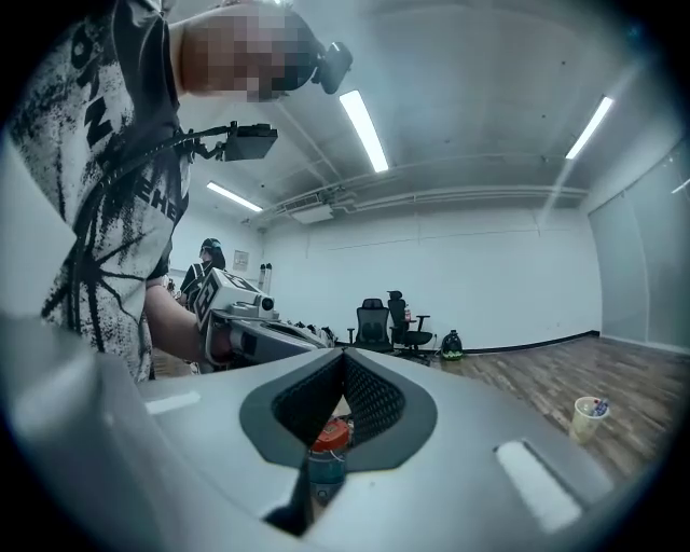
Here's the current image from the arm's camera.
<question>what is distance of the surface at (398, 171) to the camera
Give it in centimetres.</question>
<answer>Somewhere near 282.1 centimetres.</answer>
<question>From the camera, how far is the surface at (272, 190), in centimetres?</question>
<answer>328.4 centimetres, roughly.</answer>
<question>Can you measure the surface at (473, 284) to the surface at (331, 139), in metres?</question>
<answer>Estimated: 3.543 metres.</answer>
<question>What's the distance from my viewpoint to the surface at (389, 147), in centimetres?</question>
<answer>Maybe 234.7 centimetres.</answer>
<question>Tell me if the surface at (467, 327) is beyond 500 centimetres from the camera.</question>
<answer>No.</answer>
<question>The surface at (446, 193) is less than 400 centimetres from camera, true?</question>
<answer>Yes.</answer>
